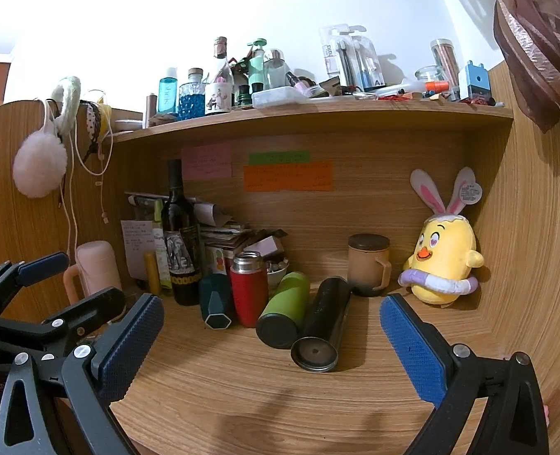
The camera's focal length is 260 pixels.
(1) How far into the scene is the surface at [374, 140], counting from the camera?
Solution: 506 millimeters
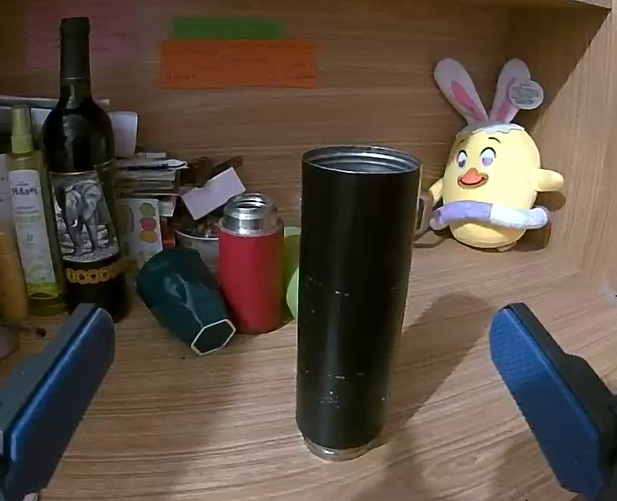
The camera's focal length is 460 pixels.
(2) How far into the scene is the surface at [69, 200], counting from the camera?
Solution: 359 millimeters
